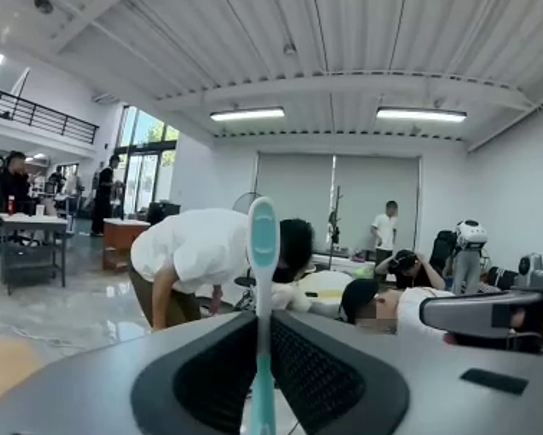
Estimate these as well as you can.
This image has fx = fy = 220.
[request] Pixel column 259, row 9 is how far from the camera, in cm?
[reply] 145.6 centimeters.
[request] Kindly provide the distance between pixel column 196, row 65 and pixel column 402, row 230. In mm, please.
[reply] 4524 millimeters.
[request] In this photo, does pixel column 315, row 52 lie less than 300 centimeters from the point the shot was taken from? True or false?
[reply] True.
